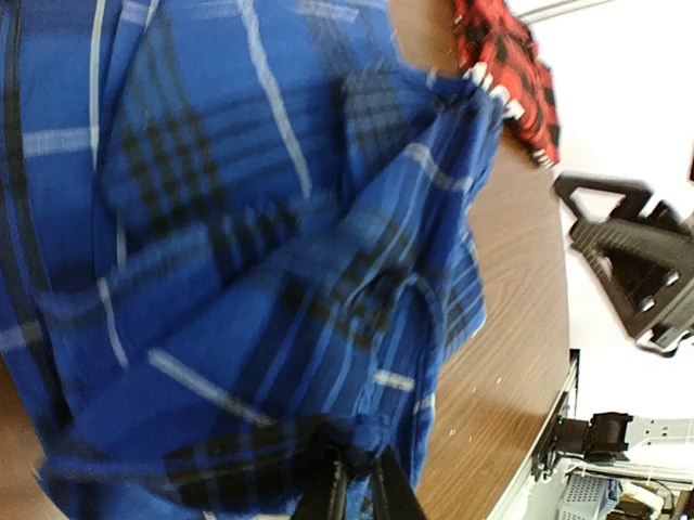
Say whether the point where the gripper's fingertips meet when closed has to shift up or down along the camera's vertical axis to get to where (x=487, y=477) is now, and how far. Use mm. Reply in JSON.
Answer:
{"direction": "down", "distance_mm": 179}

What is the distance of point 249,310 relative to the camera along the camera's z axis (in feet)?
0.397

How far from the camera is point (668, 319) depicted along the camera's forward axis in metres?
0.155

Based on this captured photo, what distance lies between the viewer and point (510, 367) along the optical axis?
1.264 feet

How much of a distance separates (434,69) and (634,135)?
495 mm

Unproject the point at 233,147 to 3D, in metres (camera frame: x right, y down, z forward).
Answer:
(-0.048, -0.049, 0.133)

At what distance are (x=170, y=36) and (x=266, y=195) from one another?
0.255ft

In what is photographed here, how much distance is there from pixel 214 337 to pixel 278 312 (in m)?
0.025

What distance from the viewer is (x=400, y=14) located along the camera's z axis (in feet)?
0.843

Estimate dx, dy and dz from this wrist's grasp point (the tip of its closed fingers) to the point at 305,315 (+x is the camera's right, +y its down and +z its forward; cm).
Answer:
(-1.9, -3.7, 3.7)

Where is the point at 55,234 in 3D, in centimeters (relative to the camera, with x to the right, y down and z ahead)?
(-10.1, -1.2, 9.4)

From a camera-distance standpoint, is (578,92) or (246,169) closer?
(246,169)

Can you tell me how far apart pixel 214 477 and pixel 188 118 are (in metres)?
0.124

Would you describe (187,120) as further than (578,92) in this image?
No

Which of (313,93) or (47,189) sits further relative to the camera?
(313,93)

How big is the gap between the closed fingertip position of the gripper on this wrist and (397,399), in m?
0.072

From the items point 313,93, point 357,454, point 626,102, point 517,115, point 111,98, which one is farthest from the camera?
point 626,102

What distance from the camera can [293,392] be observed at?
12.3cm

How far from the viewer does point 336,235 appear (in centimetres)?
14.7

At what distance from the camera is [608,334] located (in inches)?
24.84

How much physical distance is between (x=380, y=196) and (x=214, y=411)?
0.108 meters

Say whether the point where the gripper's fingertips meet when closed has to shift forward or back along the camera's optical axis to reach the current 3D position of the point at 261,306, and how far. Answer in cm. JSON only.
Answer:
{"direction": "forward", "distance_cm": 3.1}

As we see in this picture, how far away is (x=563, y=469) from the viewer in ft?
2.193

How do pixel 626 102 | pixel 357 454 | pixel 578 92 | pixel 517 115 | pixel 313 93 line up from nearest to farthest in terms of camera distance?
pixel 357 454 < pixel 313 93 < pixel 517 115 < pixel 626 102 < pixel 578 92

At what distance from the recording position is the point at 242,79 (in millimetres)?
133

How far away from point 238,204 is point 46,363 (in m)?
0.093

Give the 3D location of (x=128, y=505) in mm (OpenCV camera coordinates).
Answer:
(-72, 74, 83)
